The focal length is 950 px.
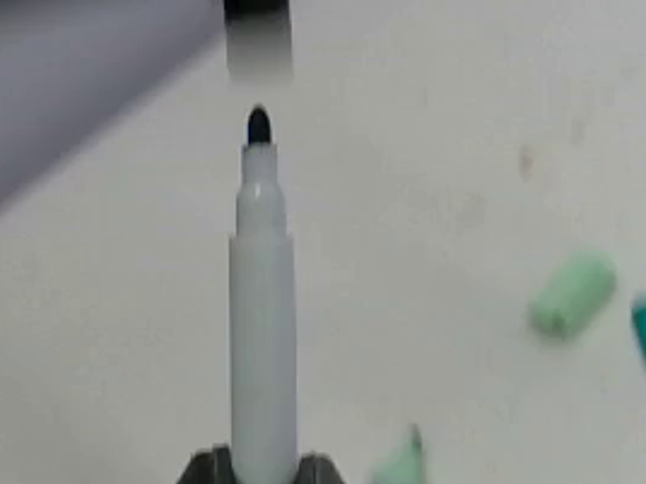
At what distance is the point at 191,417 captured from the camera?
0.475m

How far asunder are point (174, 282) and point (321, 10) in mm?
268

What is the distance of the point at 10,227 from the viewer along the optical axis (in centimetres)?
65.2

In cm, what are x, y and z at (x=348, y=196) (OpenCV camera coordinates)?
(1.4, -2.6, 55.8)

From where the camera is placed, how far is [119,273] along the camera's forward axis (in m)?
0.577

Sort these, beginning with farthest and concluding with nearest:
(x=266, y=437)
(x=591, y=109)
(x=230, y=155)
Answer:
(x=230, y=155), (x=591, y=109), (x=266, y=437)

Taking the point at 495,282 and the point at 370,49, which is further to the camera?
the point at 370,49

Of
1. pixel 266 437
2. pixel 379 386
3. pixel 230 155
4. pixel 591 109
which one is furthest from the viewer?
pixel 230 155

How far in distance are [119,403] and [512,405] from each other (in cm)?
20.8

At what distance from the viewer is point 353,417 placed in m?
0.443

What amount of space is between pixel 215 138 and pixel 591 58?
243 millimetres

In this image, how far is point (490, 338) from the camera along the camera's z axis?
1.478 ft

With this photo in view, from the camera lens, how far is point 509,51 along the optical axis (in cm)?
60.7

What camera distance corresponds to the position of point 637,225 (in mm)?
472

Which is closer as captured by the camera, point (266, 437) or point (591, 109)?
point (266, 437)

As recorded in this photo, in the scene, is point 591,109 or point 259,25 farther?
point 591,109

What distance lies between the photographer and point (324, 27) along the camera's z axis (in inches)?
27.55

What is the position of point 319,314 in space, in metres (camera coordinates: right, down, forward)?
(-0.002, 0.038, 0.498)

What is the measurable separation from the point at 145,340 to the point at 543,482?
238 mm

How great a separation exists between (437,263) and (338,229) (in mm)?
69

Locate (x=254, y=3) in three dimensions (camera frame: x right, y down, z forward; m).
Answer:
(-0.009, -0.031, 0.127)

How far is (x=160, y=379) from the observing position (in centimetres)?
50.1

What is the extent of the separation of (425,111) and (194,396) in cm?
23.1
